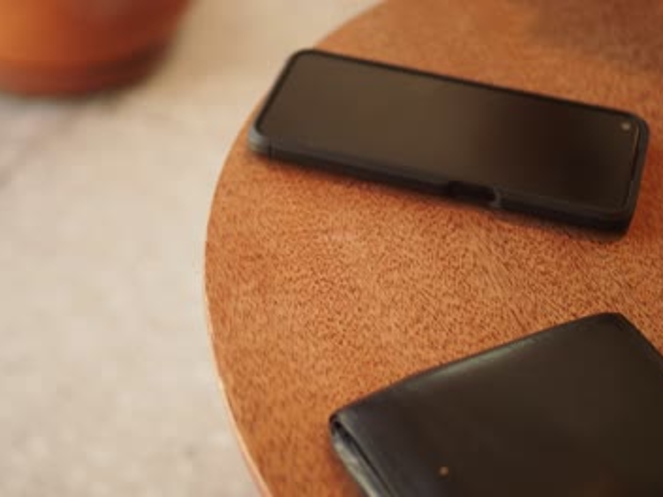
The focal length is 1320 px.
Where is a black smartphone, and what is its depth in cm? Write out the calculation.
Position in the image: (456, 138)
Edges: (268, 100), (641, 176)
Apparent size = sqrt((641 - 268)**2 + (176 - 100)**2) = 381 px
Physical size ~ 15.3 cm
Depth = focal length * physical size / apparent size = 1320 * 15.3 / 381 = 53.0 cm
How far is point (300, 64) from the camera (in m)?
0.563
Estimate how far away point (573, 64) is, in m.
0.581
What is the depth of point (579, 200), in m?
0.505
